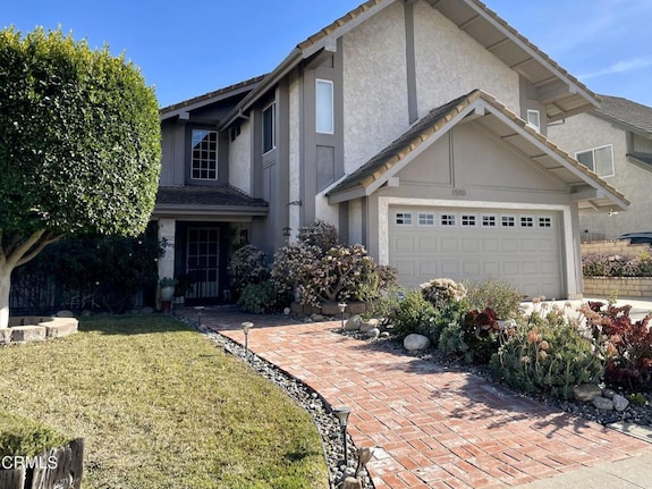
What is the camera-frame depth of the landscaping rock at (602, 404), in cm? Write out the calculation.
Edge pixels: (591, 400), (614, 408)
Physical span across the line of sight ≈ 25.0 cm
Apparent span = √((614 - 591)² + (408 - 400)²) = 24 px
Focal length ≈ 510 px
Depth = focal length · physical span / apparent span = 510 · 25.0 / 24 = 531.2 cm
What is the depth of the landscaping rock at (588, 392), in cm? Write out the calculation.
Edge pixels: (571, 392), (602, 392)
Physical span across the line of sight ≈ 32.8 cm
Apparent span = 602 - 571 = 31 px
Depth = focal length · physical span / apparent span = 510 · 32.8 / 31 = 539.6 cm
